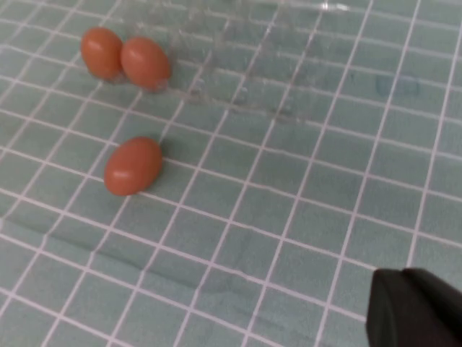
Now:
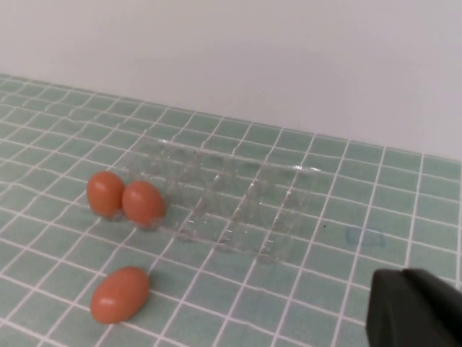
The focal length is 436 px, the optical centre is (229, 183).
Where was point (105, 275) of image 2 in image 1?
[116, 144]
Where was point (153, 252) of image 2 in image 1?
[163, 117]
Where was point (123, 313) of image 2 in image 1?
[138, 184]
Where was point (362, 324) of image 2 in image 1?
[388, 181]
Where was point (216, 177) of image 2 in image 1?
[227, 24]
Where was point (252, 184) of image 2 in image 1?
[268, 30]
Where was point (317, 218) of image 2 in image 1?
[344, 67]
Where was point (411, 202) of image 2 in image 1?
[453, 40]
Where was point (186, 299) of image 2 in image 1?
[202, 166]
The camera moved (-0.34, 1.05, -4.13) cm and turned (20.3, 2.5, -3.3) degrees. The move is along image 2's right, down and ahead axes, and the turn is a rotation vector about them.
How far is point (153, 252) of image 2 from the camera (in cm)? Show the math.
Match in image 1: (163, 117)
Lens distortion: small
Corrected for the turn = (163, 117) rotated by (-20.3, -2.5, 3.3) degrees = (142, 269)
Shift in y = 269 - 252 = 17 px
Pixels from centre = 269 - 183 = 86 px
Depth = (focal length · move down - pixels from centre · move ahead) / shift = (436 · 1.05 - 86 · (-4.13)) / 17 = (457.8 - (-355.18)) / 17 = 812.98 / 17 = 47.8 cm
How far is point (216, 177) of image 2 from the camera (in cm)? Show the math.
Match in image 1: (227, 24)
Lens distortion: small
Corrected for the turn = (227, 24) rotated by (-20.3, -2.5, 3.3) degrees = (213, 184)
Shift in y = 184 - 177 = 7 px, too small to triangulate
Estimated depth ≈ 56.3 cm
